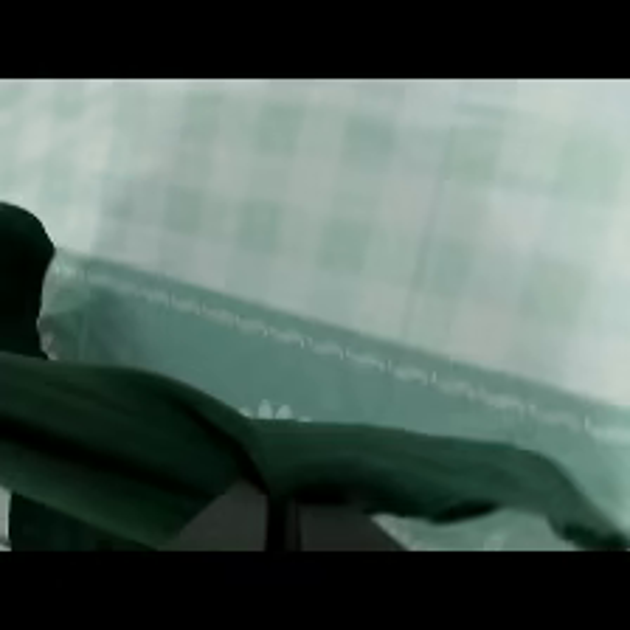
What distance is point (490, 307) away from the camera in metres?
0.451

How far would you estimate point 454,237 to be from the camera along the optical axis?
459 mm

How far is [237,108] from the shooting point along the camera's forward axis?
1.751 ft

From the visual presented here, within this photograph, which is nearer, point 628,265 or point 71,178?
point 628,265

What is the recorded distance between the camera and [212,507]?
152mm

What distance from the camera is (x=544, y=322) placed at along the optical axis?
436mm

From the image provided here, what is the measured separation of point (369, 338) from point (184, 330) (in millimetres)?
155

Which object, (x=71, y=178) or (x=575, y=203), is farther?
(x=71, y=178)

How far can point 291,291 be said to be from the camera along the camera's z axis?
51.1 cm

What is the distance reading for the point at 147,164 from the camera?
55.8cm

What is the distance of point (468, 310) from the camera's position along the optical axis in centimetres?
45.8

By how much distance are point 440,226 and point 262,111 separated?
0.176 metres

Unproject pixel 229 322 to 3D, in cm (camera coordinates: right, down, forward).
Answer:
(-3.6, -2.3, 53.0)

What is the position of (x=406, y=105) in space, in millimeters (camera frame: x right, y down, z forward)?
(98, -180, 475)

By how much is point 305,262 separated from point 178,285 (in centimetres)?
11.3

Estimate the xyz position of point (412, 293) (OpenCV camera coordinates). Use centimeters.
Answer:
(10.2, -4.1, 47.4)

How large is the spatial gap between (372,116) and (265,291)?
6.11 inches

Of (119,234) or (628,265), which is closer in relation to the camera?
(628,265)

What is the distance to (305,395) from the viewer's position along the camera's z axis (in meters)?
0.515

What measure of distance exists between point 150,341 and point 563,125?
0.344m

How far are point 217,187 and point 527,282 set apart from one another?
25.3cm
